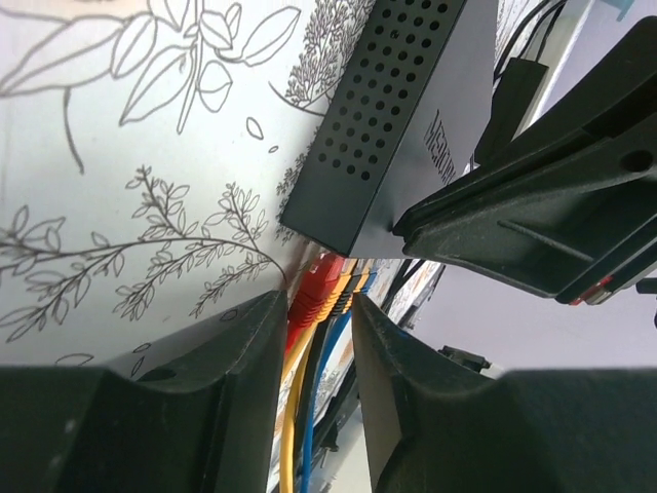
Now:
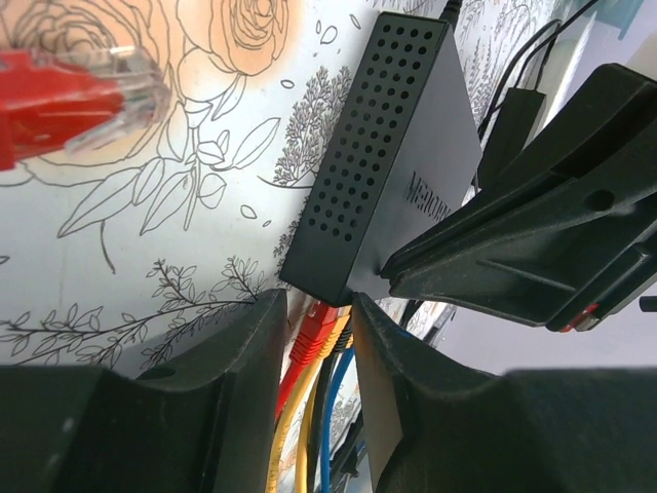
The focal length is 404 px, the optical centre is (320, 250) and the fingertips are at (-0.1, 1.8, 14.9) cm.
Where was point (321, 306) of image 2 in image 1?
[323, 261]
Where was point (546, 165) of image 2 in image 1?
[578, 123]
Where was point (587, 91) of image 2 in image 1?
[626, 47]
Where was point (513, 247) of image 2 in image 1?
[537, 208]
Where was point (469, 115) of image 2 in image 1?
[490, 61]
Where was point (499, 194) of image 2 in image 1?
[527, 151]
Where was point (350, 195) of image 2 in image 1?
[370, 127]
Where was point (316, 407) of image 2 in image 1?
[307, 377]
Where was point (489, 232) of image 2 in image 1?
[516, 189]
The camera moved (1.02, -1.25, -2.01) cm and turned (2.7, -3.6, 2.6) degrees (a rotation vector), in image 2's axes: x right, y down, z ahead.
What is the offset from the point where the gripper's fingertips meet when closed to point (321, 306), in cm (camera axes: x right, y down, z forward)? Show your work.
Match in image 1: (323, 261)
Lens distortion: small
Without the rotation = (323, 261) rotated by (-2.7, 3.6, -2.6) degrees = (349, 279)
Parallax in x = 349 - 321 = 28 px
Pixels from centre = 349 - 320 = 29 px
Depth = (focal length * move right - pixels from centre * move ahead) / parallax = (404 * 1.02 - 29 * (-2.01)) / 28 = (412.08 - (-58.29)) / 28 = 470.37 / 28 = 16.8 cm
Right of the camera = (x - centre x) * depth / focal length = (321 - 320) * 16.8 / 404 = 0.0 cm
Down from the camera = (y - centre y) * depth / focal length = (306 - 250) * 16.8 / 404 = 2.3 cm
Offset = (right, down, depth) - fingertips = (0.0, 2.3, 16.8) - (-0.1, 1.8, 14.9) = (0.1, 0.5, 1.9) cm
Between the fingers? maybe
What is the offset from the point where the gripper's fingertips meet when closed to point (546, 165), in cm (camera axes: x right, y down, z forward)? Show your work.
Match in image 1: (578, 123)
Lens distortion: small
Without the rotation = (578, 123) rotated by (-2.7, 3.6, -2.6) degrees = (605, 126)
Parallax in x = 605 - 546 = 59 px
Pixels from centre = 605 - 320 = 285 px
Depth = (focal length * move right - pixels from centre * move ahead) / parallax = (404 * 1.02 - 285 * (-2.01)) / 59 = (412.08 - (-572.85)) / 59 = 984.93 / 59 = 16.7 cm
Right of the camera: about 9.5 cm
Down from the camera: about -3.5 cm
Offset = (right, down, depth) - fingertips = (9.5, -3.5, 16.7) - (-0.1, 1.8, 14.9) = (9.6, -5.3, 1.8) cm
Between the fingers? no
